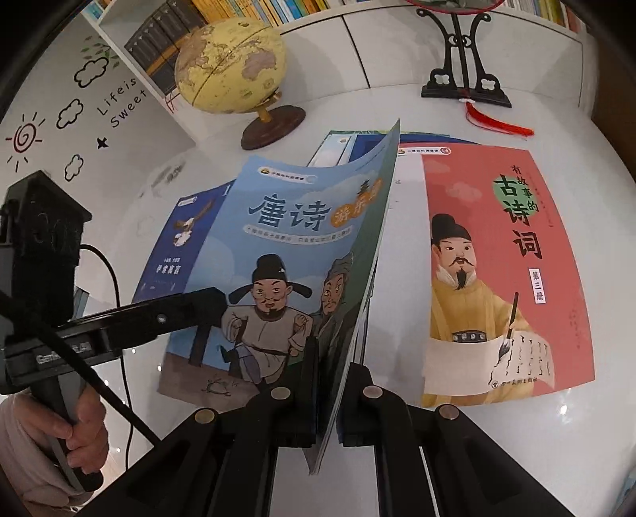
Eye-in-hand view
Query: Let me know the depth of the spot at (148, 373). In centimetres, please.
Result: 25.7 centimetres
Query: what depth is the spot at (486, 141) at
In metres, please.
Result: 0.216 metres
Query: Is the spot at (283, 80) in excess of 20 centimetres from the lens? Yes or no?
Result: yes
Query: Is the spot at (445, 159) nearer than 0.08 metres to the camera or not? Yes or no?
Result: no
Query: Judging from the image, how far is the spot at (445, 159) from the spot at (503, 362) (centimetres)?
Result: 17.2 centimetres
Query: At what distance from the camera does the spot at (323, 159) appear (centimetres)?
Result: 26.4 centimetres
